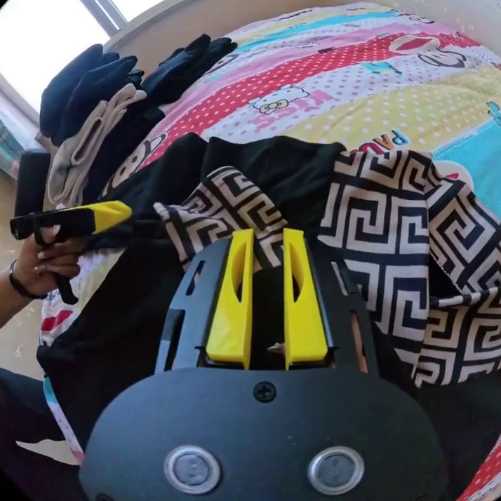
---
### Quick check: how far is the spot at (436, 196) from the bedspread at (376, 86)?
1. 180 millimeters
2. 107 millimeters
1

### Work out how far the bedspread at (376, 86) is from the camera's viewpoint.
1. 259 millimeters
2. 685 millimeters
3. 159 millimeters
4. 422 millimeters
3

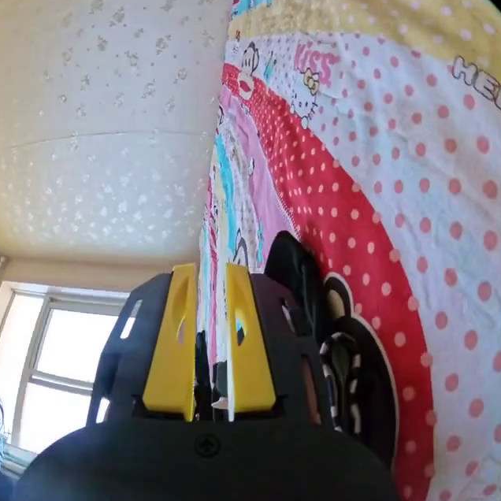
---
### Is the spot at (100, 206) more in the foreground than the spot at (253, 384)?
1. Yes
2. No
2

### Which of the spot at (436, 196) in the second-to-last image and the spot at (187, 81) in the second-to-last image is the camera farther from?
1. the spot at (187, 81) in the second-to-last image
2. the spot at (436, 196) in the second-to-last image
1

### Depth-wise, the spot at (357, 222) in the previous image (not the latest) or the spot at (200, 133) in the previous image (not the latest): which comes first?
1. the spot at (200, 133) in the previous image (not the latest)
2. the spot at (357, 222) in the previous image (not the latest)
2

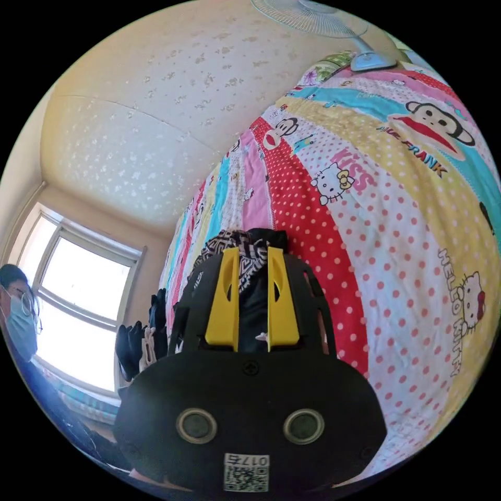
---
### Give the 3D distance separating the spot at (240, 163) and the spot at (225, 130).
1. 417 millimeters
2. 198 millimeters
1

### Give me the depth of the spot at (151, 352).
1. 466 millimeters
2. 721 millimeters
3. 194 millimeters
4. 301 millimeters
1

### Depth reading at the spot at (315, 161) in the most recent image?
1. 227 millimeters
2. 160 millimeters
1

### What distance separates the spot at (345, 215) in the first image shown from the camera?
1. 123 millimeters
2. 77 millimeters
1

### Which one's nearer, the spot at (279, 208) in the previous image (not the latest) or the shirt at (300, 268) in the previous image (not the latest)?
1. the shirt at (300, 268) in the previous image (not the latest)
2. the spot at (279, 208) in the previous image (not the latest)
1

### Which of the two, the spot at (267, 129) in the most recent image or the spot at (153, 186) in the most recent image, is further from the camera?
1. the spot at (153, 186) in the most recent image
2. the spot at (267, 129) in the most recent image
1

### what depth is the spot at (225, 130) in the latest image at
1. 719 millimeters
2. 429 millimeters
1

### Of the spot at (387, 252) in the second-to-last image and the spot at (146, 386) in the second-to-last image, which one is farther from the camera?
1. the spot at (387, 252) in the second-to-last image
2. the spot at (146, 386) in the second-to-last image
1

